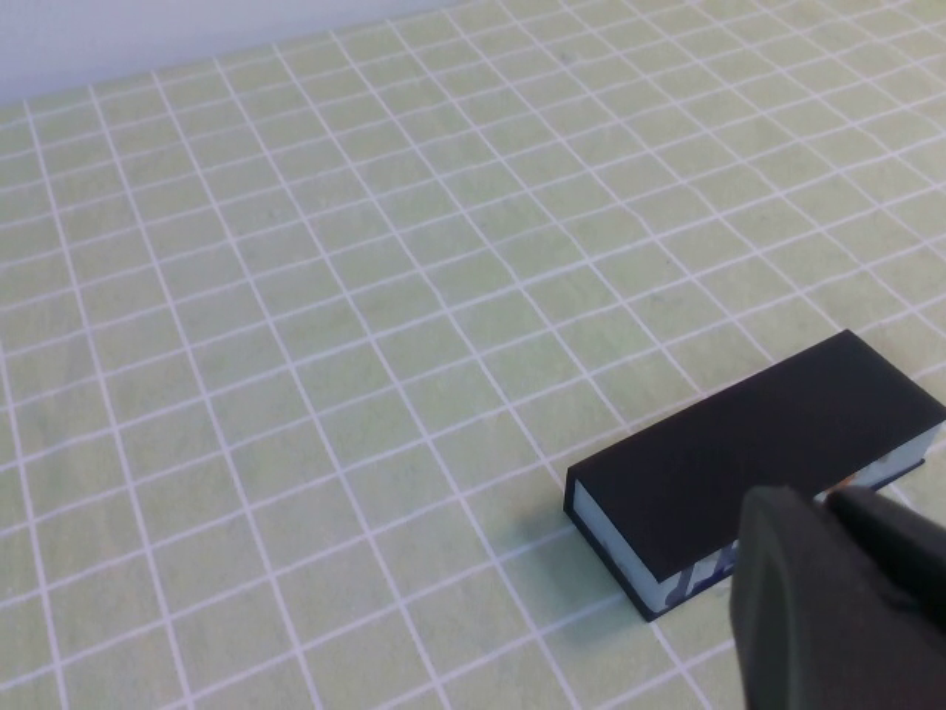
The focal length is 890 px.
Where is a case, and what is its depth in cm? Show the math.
Location: (754, 466)
Edge pixels: (597, 552), (904, 374)
Apparent span = sqrt((904 - 597)**2 + (552 - 374)**2) = 355 px
True span ~ 17.5 cm
Distance from the camera = focal length * true span / apparent span = 890 * 17.5 / 355 = 43.9 cm
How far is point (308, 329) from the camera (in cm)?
52.2
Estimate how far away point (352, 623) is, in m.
0.400
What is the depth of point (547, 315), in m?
0.523
